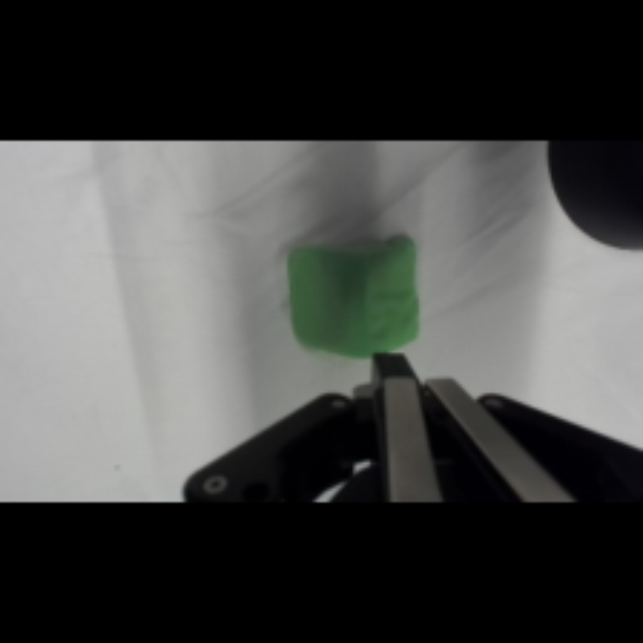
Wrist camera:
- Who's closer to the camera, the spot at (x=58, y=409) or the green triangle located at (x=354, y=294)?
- The green triangle located at (x=354, y=294).
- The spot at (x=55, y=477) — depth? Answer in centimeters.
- Around 32.0 centimeters.
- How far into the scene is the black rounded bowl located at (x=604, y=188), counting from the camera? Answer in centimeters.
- Around 23.8 centimeters.
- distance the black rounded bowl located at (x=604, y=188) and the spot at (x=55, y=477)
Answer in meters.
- Around 0.504 meters.
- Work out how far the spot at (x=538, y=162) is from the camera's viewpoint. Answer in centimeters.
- Around 25.9 centimeters.
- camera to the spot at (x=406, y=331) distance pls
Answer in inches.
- Around 10.6 inches.
